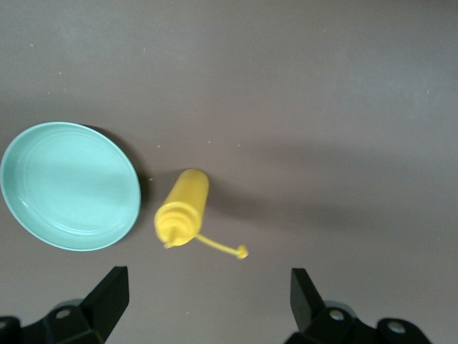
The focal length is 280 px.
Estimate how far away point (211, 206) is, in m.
0.435
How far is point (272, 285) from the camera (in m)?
0.477
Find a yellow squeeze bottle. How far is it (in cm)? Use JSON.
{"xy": [179, 218], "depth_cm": 27.7}
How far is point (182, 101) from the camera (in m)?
0.389
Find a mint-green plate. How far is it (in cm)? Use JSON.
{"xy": [70, 186], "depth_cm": 41.9}
